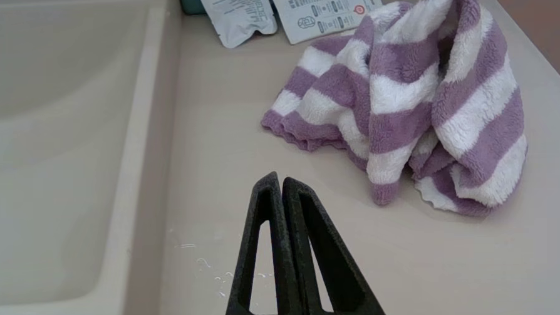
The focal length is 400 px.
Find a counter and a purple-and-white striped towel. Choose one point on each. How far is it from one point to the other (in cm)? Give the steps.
Counter: pixel (479, 278), depth ≈ 26.5 cm
Purple-and-white striped towel: pixel (410, 103), depth ≈ 26.5 cm
Difference across the image ≈ 12.5 cm
Depth difference = 26.5 − 26.5 = 0.0 cm
Straight-line distance = √(difference across the image² + depth difference²) = √(12.5² + 0.0²) = 12.5 cm
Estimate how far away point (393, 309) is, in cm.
25.5
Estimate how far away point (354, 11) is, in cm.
42.5
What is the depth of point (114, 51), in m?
0.404
